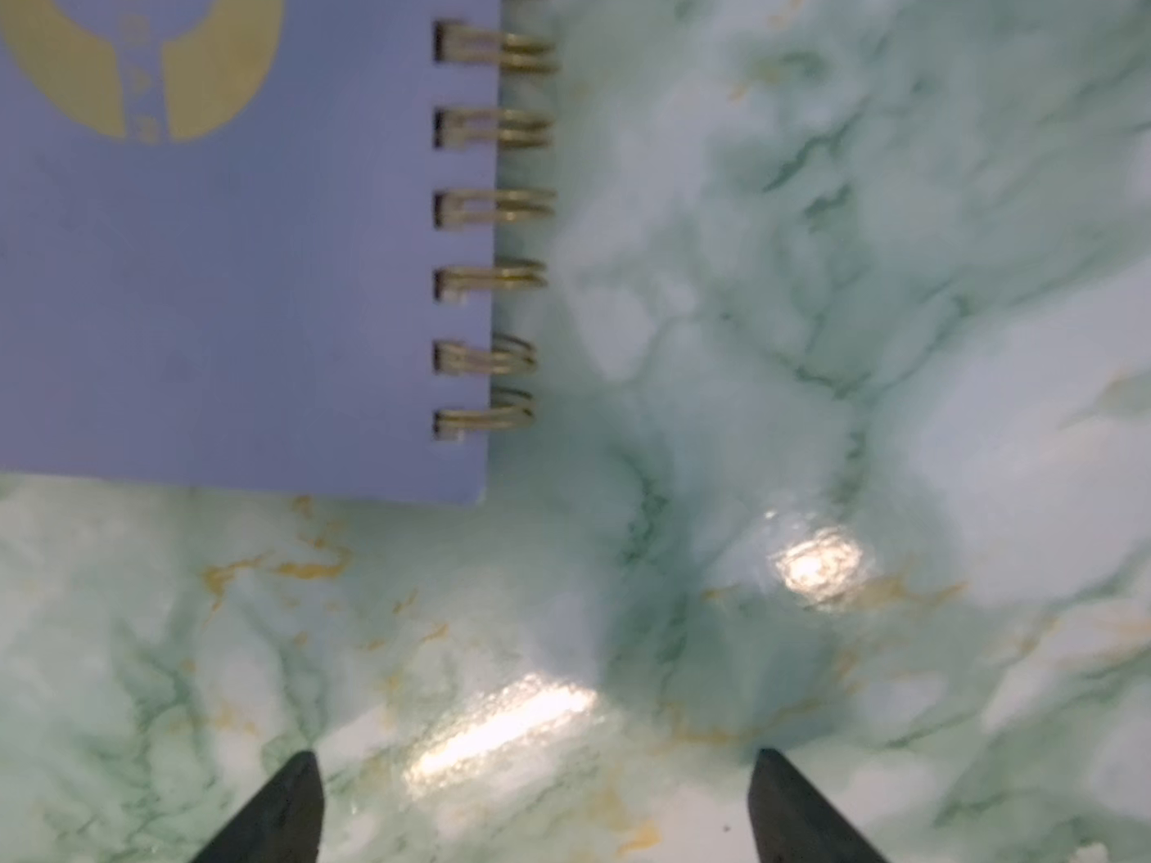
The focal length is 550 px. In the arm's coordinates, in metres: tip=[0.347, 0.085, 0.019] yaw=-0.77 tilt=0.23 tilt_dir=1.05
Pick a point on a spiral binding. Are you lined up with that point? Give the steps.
Spiral binding: at (466, 45)
Where the gripper would land: (527, 744)
Offset right in the image ≈ -0.009 m
Offset up in the image ≈ 0.106 m
Image right, in the arm's axes = (cos(yaw), sin(yaw)) = (cos(-0.77), sin(-0.77)) = (0.718, -0.696)
Image up, in the arm's axes = (-sin(yaw), cos(yaw)) = (0.696, 0.718)
Move = offset right × image right + offset up × image up = -0.009 × (0.718, -0.696) + 0.106 × (0.696, 0.718) = (0.067, 0.082) m
Target = tip + move = (0.347, 0.085) + (0.067, 0.082) = (0.414, 0.167) m
Length of the move = √(0.067² + 0.082²) = 0.106 m
Lined up (within 0.02 m)? 0.106 ≥ 0.02, so no
